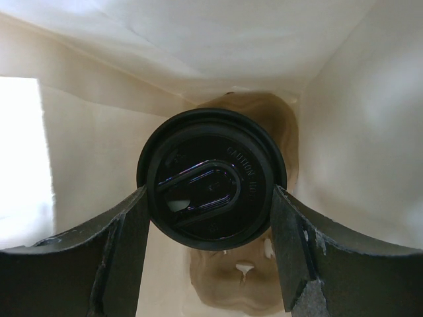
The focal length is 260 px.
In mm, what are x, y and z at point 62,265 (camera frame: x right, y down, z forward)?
(-33, 23, 56)

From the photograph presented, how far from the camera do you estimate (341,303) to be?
6.6cm

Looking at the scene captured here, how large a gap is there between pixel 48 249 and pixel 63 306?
0.046 feet

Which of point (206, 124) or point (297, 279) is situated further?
point (206, 124)

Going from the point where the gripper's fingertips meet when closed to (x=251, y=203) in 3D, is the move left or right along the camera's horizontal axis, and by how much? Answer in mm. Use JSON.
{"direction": "right", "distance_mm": 21}

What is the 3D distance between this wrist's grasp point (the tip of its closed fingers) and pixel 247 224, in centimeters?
2.7

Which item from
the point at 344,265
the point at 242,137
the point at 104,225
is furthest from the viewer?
the point at 242,137

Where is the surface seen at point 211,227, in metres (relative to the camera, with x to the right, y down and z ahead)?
(-0.002, 0.038, 0.146)

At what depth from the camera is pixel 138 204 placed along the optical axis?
0.377 ft

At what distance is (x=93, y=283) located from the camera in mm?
70

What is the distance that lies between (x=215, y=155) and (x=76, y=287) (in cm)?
9.2

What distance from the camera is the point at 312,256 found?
0.268 ft

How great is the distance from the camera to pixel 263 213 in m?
0.141

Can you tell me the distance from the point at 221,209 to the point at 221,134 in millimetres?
41

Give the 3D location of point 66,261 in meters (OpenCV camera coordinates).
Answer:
(-0.033, 0.023, 0.057)

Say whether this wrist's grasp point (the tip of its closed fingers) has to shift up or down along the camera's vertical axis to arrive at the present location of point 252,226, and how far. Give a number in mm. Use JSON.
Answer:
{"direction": "down", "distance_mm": 18}

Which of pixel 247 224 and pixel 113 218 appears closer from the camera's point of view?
pixel 113 218

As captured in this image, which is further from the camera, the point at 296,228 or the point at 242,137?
the point at 242,137

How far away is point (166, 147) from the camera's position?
5.49 inches

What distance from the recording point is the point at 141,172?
0.147m

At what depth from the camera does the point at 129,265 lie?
98 millimetres

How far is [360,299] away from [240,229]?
0.288ft

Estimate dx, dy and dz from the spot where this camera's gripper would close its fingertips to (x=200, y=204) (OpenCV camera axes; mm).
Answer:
(-7, 7, -5)

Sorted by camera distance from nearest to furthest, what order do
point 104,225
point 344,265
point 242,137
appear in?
point 344,265, point 104,225, point 242,137

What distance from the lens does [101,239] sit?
0.077 m

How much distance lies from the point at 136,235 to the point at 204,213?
0.045m

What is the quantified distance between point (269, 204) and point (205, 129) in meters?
0.053
